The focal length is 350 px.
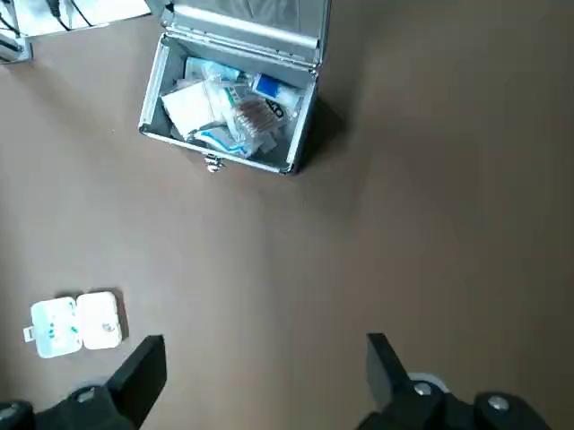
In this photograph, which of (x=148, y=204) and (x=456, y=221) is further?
(x=148, y=204)

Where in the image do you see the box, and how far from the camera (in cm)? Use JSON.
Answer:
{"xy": [75, 322], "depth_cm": 67.8}

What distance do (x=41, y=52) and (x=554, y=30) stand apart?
926 mm

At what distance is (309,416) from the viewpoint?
66.7 cm

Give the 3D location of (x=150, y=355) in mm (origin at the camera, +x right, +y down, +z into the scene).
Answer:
(-50, 50, 124)

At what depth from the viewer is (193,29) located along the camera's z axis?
0.516m

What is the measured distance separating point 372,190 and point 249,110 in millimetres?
257

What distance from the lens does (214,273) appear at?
2.178 ft

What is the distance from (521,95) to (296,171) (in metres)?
0.409

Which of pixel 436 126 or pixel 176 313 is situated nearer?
pixel 436 126

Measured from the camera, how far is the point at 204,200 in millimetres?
656

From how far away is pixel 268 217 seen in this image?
0.647 metres

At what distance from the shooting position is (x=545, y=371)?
0.622 meters

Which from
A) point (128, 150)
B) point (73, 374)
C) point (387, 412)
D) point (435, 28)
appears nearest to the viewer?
point (387, 412)

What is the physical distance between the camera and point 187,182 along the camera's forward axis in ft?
2.153

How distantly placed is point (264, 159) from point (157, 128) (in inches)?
7.40

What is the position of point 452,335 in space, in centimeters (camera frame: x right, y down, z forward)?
(30.1, 21.8, 63.2)

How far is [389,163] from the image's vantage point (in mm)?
620
